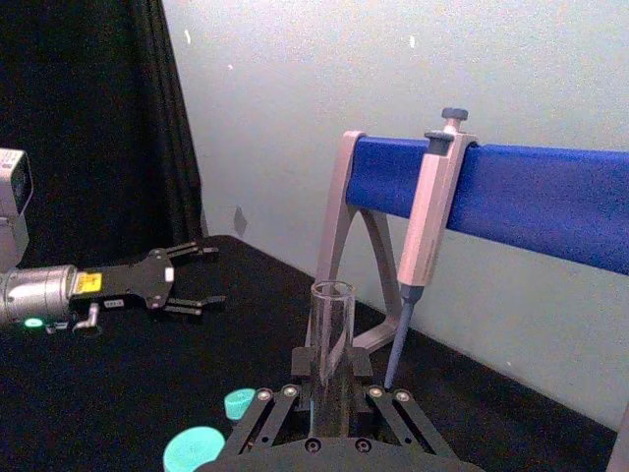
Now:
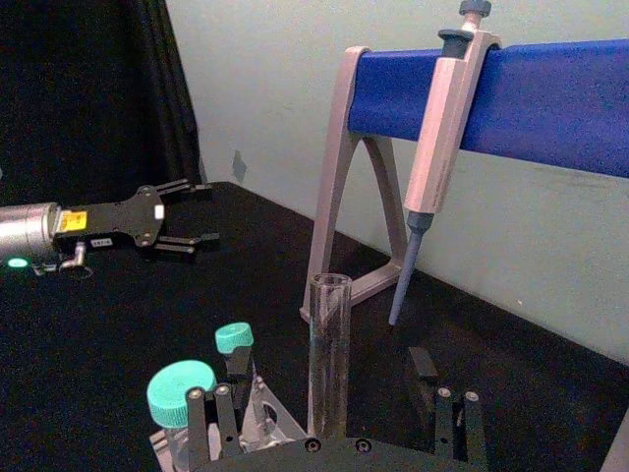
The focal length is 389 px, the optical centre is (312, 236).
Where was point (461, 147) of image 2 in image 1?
[447, 227]
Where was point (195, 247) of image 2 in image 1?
[202, 309]
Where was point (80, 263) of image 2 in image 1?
[93, 324]
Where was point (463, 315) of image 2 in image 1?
[455, 375]
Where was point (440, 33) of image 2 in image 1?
[426, 135]
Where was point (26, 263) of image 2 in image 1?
[41, 323]
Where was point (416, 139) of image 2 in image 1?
[407, 217]
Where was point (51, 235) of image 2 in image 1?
[68, 297]
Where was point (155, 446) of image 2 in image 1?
out of view
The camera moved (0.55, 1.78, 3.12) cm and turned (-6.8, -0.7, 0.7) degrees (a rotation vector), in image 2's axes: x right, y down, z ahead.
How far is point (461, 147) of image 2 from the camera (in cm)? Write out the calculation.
In image 1: (447, 227)
Lens distortion: small
Corrected for the turn = (447, 227) rotated by (6.8, 0.7, -0.7) degrees = (453, 179)
Disparity in y = 179 − 147 = 32 px
Pixels from centre = 179 − 236 = -57 px
Depth = (focal length × move down − pixels from centre × move ahead) / disparity = (389 × 1.78 − (-57) × 3.12) / 32 = (692.42 − (-177.84)) / 32 = 870.26 / 32 = 27.2 cm
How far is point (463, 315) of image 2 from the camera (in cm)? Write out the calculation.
In image 1: (455, 375)
Lens distortion: small
Corrected for the turn = (455, 375) rotated by (6.8, 0.7, -0.7) degrees = (457, 324)
Disparity in y = 324 − 315 = 9 px, too small to triangulate
Depth ≈ 42.4 cm
